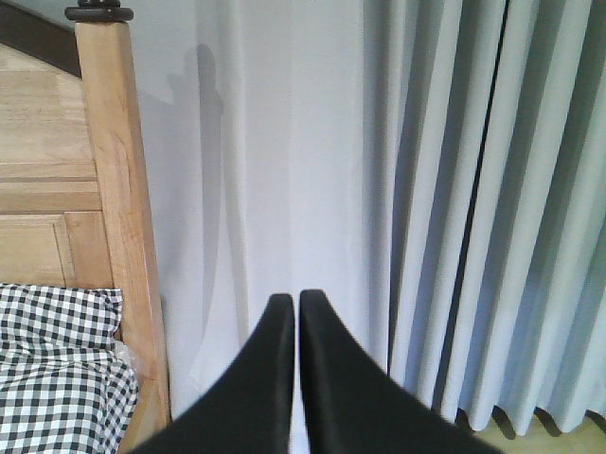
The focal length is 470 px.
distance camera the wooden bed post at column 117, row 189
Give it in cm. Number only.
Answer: 76.3
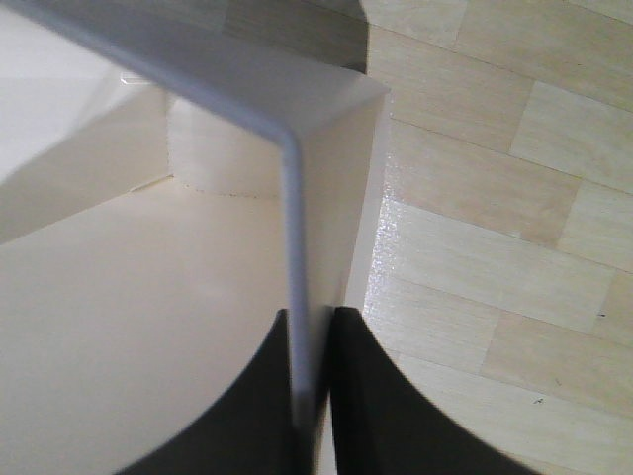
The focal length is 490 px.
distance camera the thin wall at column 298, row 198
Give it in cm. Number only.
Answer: 7.6
